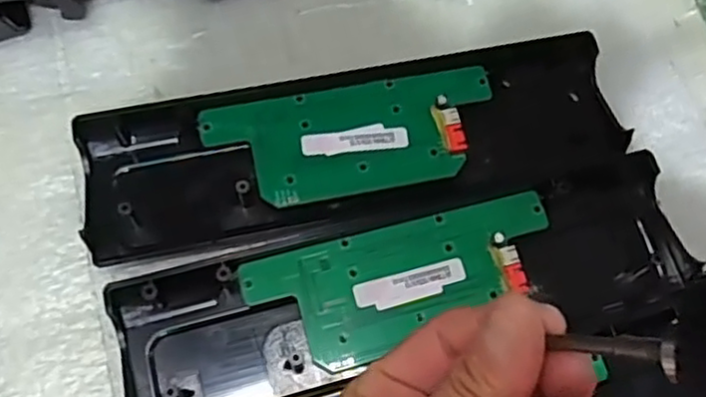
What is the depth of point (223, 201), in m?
0.31
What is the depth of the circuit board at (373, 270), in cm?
30.1
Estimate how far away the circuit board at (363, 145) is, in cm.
32.3
